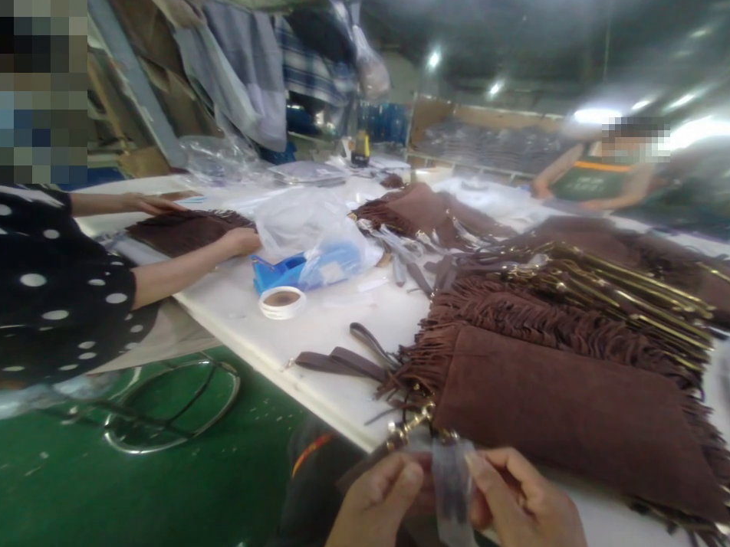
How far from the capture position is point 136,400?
1.03 meters

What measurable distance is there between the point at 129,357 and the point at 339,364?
1.558 feet

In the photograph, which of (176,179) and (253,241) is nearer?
(253,241)

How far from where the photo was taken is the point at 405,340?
1.357ft

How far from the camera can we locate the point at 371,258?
22.27 inches

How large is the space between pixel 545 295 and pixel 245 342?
549 mm

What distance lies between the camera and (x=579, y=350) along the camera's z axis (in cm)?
30.1

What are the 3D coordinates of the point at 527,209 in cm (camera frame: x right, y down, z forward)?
(79.1, -41.3, 107.8)

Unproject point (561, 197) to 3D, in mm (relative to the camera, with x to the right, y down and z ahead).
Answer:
(1228, -630, 1349)

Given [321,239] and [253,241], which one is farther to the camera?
[253,241]

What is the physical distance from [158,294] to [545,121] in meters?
3.27

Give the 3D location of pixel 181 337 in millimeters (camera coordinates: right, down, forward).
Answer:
(-412, 193, 607)

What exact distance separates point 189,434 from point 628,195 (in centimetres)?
255.0

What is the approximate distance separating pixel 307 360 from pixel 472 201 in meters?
0.94

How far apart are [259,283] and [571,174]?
1.85 m

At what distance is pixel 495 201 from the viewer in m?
0.95

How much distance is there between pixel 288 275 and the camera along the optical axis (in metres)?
0.50

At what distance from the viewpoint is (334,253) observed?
49.3 centimetres

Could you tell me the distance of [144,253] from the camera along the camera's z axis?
0.63 meters

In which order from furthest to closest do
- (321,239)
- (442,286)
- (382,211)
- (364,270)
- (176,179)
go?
(176,179) → (382,211) → (364,270) → (442,286) → (321,239)

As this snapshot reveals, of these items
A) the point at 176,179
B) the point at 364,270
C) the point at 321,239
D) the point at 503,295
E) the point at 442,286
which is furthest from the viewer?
the point at 176,179

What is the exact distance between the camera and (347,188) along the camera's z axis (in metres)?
1.21

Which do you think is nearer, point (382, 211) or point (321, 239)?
point (321, 239)
